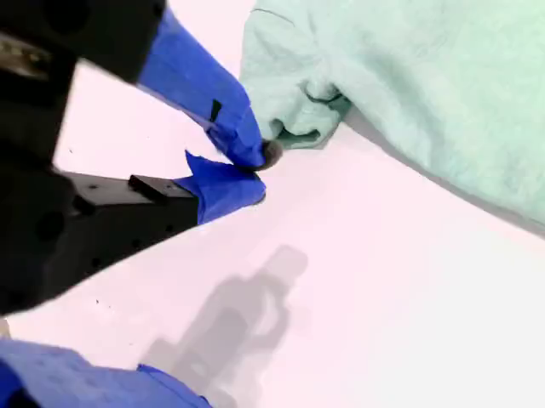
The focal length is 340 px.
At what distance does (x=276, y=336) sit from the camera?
155 mm

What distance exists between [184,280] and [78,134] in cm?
17.3

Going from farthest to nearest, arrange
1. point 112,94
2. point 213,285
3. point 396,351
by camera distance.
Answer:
point 112,94 → point 213,285 → point 396,351

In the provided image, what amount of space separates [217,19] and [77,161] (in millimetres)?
157

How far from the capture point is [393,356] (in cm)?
12.9

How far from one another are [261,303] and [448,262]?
86mm

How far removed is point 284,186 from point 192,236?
64mm

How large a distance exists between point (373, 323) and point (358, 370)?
19mm

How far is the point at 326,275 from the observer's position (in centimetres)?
15.4

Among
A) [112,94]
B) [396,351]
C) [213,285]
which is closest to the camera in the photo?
[396,351]

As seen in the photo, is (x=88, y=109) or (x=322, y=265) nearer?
(x=322, y=265)

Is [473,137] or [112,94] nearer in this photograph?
[473,137]

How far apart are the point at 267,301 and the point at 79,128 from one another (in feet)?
0.745

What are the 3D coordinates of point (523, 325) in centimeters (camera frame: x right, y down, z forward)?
(8.5, 4.1, 11.4)

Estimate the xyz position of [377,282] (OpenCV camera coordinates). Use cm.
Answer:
(4.4, 3.2, 14.3)

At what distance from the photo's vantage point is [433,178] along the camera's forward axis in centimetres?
15.0

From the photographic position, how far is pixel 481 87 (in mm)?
153

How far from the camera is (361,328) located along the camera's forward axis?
0.454 feet

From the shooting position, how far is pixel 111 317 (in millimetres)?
207

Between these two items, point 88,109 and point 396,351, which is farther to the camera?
point 88,109

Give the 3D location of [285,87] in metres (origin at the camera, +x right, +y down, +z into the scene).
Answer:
(0.006, -0.072, 0.201)

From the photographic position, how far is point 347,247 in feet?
0.509

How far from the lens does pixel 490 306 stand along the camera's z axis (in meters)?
0.121
